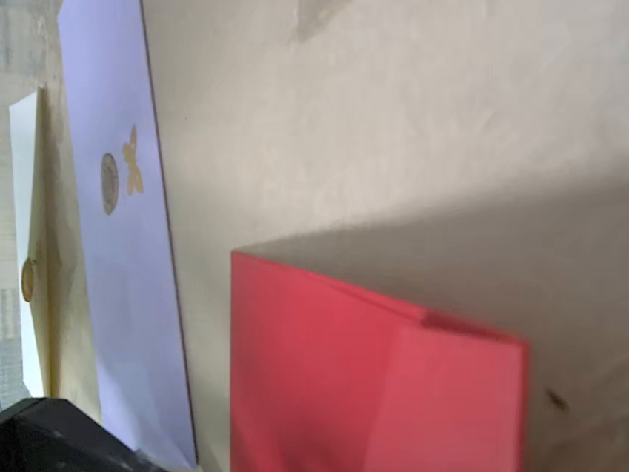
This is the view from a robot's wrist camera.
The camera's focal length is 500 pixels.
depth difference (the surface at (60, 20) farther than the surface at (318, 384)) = 7.1 in
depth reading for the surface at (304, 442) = 4.1 in
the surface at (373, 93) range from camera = 4.0 in
